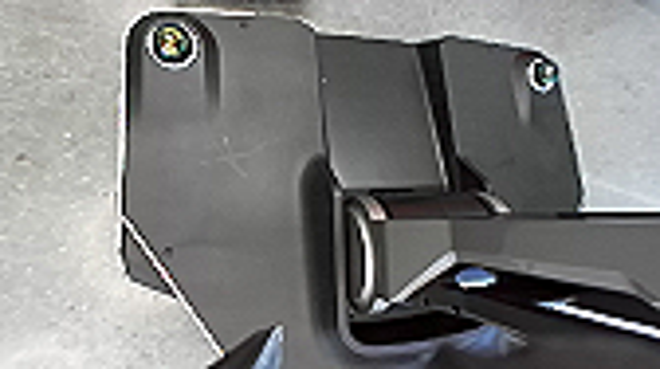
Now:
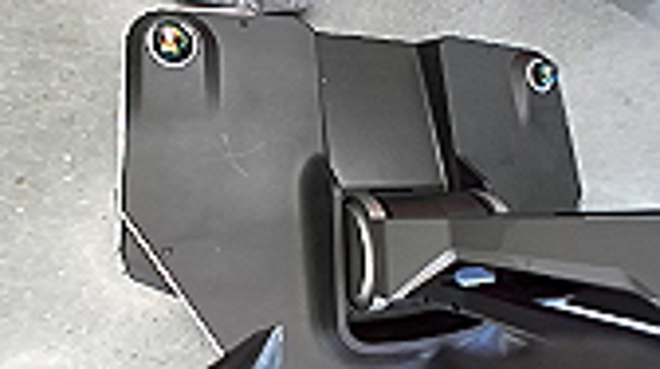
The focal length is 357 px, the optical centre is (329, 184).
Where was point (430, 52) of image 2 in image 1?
[430, 52]
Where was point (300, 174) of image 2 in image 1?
[300, 175]
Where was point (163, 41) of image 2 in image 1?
[163, 43]
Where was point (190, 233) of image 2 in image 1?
[191, 235]
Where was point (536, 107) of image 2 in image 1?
[537, 107]
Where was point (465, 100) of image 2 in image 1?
[465, 100]
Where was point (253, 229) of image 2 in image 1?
[253, 230]
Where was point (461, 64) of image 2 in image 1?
[462, 64]
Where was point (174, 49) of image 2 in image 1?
[174, 51]
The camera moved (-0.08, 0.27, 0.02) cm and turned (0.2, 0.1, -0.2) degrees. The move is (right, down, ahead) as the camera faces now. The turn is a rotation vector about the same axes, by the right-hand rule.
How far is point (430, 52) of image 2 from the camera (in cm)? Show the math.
In image 1: (430, 52)
Lens distortion: small
With the camera's turn undone = (430, 52) rotated by (-0.2, -0.1, 0.2) degrees = (430, 54)
Parallax in y = 54 - 52 = 2 px, too small to triangulate
Estimated depth ≈ 55.1 cm
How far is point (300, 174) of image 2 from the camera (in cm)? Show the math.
In image 1: (300, 175)
Lens distortion: small
With the camera's turn undone = (300, 175) rotated by (-0.2, -0.1, 0.2) degrees = (299, 176)
Parallax in y = 176 - 174 = 2 px, too small to triangulate
Estimated depth ≈ 42.2 cm
